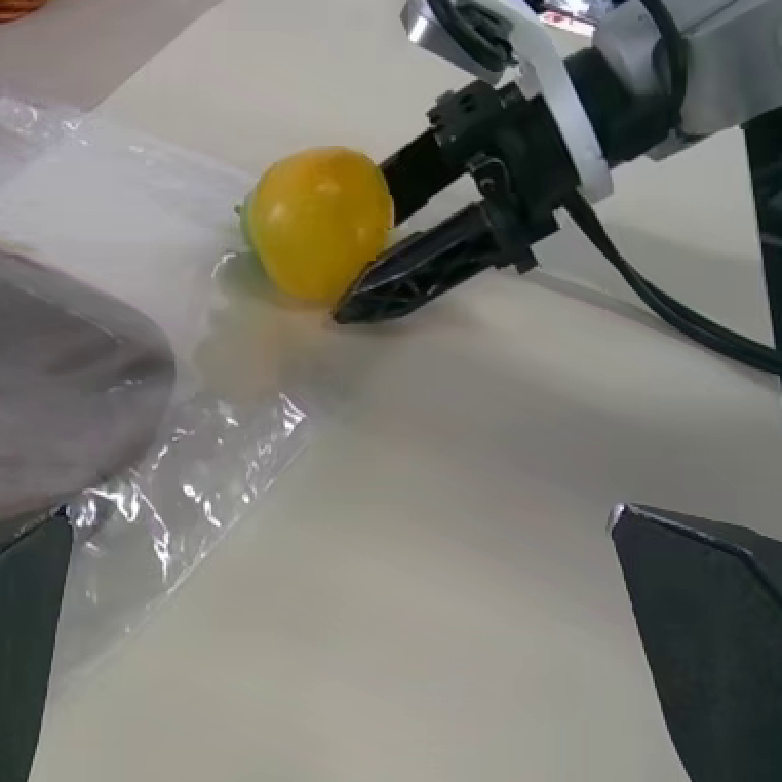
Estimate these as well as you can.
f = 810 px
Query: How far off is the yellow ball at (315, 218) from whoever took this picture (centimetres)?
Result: 32.1 cm, roughly.
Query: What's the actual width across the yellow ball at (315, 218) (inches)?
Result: It measures about 2.4 in.
